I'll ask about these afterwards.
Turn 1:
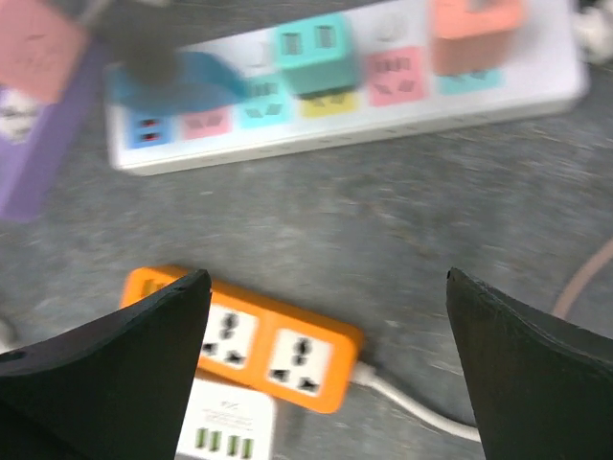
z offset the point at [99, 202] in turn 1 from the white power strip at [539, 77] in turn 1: 11 centimetres
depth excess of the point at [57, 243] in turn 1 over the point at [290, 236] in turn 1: 5 centimetres
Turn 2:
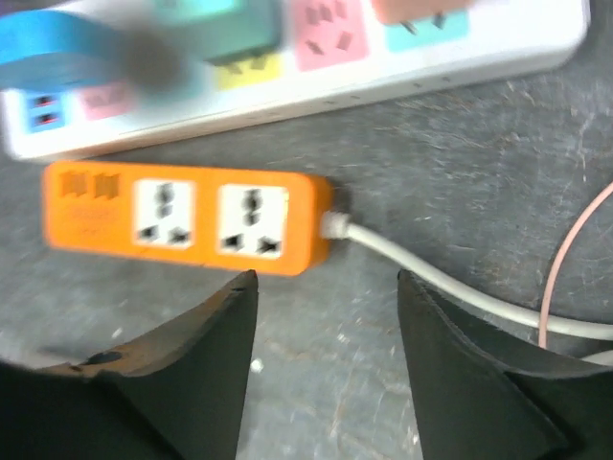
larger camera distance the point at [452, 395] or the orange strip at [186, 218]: The orange strip at [186, 218]
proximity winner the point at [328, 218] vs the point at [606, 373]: The point at [606, 373]
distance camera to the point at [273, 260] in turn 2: 20 centimetres
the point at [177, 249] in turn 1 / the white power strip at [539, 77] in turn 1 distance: 26 centimetres
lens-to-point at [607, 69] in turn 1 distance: 24 centimetres
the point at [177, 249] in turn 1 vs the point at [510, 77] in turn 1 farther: The point at [177, 249] in turn 1
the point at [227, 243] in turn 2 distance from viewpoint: 21 centimetres
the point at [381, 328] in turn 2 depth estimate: 22 centimetres
